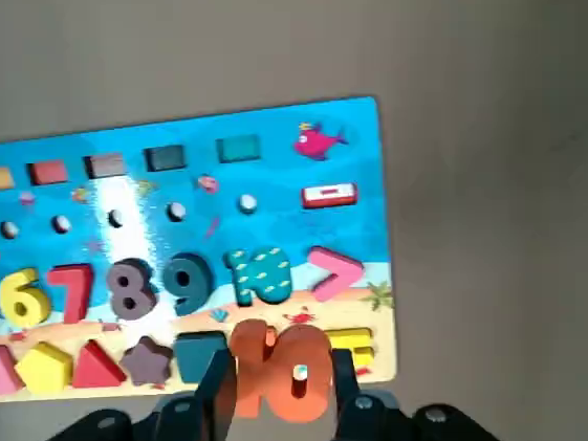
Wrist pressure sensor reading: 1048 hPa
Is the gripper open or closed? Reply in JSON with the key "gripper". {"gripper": "closed"}
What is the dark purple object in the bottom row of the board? It is a star-shaped puzzle piece.
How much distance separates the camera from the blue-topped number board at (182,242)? Close to 25.2 cm.
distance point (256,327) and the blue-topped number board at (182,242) The distance is about 11.7 cm.
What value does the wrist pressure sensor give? The wrist pressure sensor reads 1048 hPa.
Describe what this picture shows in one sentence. A black robot gripper holds an orange number piece over a colorful beach-themed puzzle board with numbers and shapes, lying on a plain grey-brown surface.
